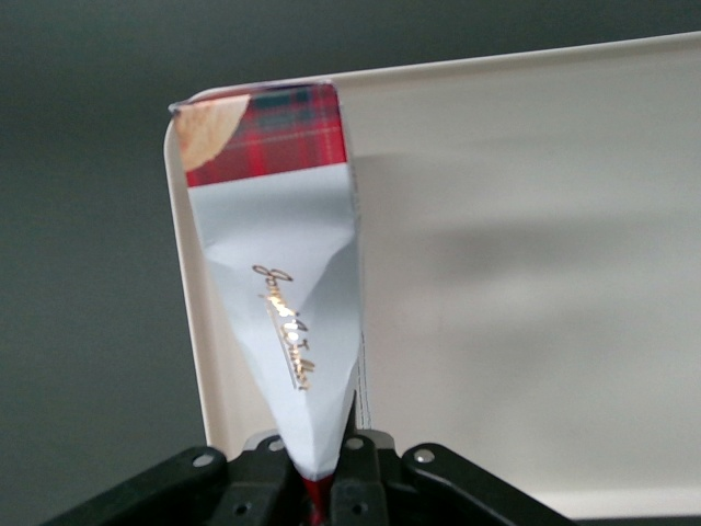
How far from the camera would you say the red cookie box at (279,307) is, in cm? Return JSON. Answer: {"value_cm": 10.2}
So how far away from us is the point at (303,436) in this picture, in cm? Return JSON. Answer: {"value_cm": 10.4}
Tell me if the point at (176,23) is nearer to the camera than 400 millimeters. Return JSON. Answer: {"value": true}
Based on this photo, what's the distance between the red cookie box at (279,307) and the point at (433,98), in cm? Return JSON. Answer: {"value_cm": 17.6}
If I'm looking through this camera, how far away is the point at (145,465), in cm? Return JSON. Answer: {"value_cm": 27.2}
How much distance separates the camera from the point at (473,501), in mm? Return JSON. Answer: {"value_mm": 91}
